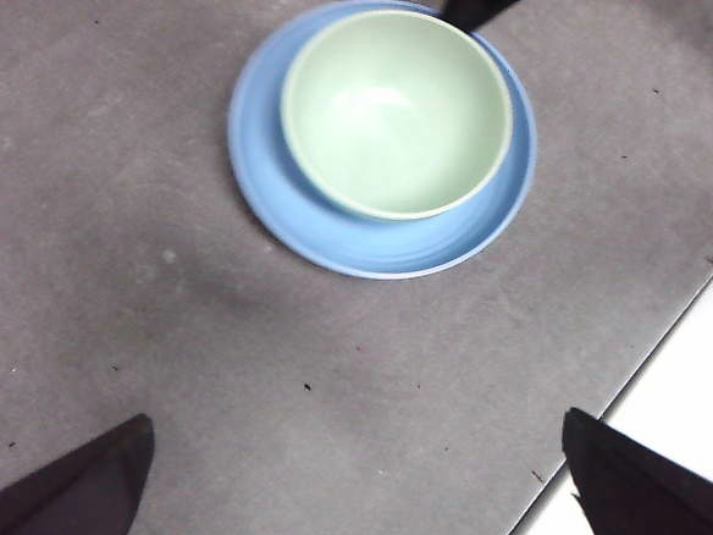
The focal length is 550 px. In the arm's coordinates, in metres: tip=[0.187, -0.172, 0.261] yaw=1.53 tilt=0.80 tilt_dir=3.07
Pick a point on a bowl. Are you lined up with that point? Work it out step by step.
Bowl: at (394, 110)
Where the gripper would land if lowered vertically: (351, 508)
Gap right in the image ≈ 0.032 m
Gap up in the image ≈ 0.286 m
Image right, in the arm's axes = (cos(yaw), sin(yaw)) = (cos(1.53), sin(1.53)) = (0.041, 0.999)
Image up, in the arm's axes = (-sin(yaw), cos(yaw)) = (-0.999, 0.041)
Move = gap right × image right + gap up × image up = 0.032 × (0.041, 0.999) + 0.286 × (-0.999, 0.041) = (-0.284, 0.044) m
Goal = tip + move = (0.187, -0.172) + (-0.284, 0.044) = (-0.097, -0.128) m
Length of the move = √((-0.284)² + 0.044²) = 0.287 m
Lined up (within 0.02 m)? 0.287 ≥ 0.02, so no
